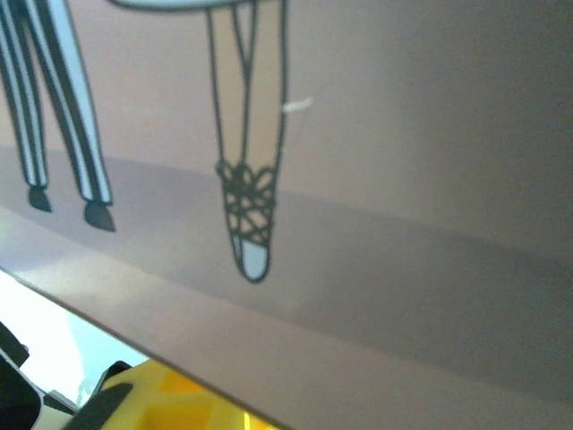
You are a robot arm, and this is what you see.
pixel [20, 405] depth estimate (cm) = 12
